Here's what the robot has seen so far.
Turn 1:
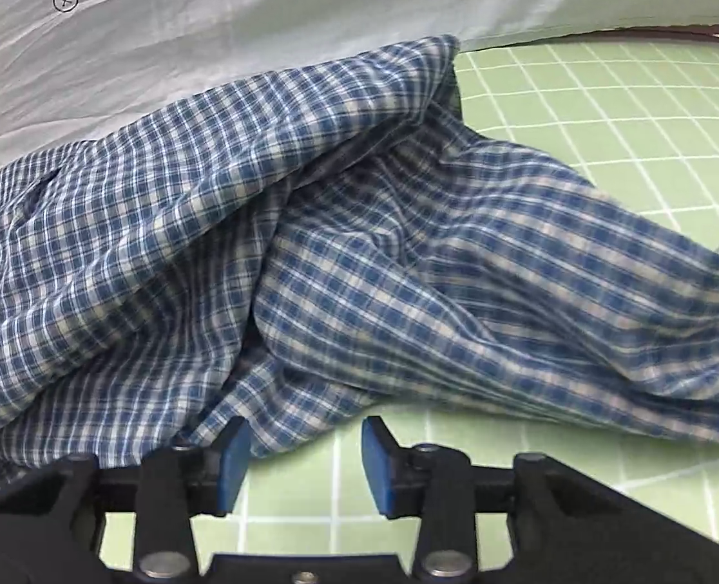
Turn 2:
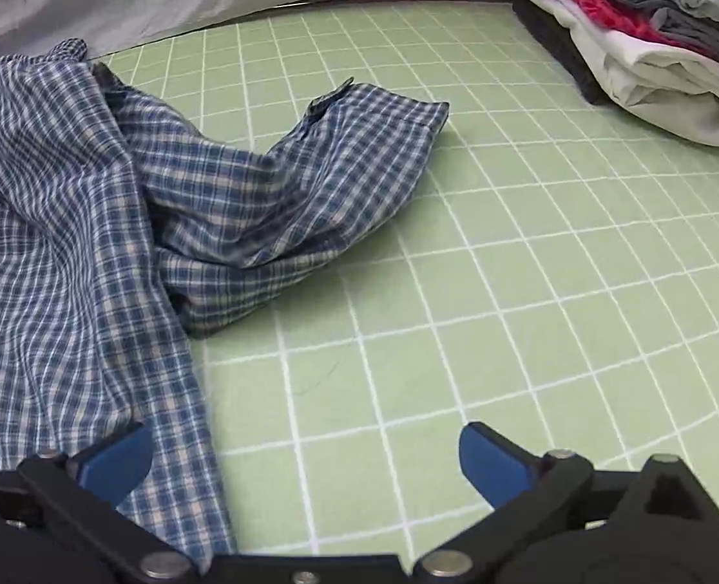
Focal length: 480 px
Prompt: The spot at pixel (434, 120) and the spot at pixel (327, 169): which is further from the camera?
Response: The spot at pixel (434, 120)

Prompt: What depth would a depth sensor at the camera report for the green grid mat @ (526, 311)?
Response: About 252 mm

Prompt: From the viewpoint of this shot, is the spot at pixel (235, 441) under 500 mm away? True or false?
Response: True

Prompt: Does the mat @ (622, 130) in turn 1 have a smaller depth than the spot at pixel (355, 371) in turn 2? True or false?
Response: False

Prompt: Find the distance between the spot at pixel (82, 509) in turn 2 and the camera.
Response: About 63 mm

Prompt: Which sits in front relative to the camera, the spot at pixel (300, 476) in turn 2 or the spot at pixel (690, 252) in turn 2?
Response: The spot at pixel (300, 476) in turn 2

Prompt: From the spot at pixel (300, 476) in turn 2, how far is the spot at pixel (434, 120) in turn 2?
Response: About 242 mm

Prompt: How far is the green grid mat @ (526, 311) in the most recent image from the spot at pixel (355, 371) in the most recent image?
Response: About 100 mm

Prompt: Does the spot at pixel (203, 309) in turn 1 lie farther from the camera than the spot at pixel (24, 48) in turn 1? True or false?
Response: False

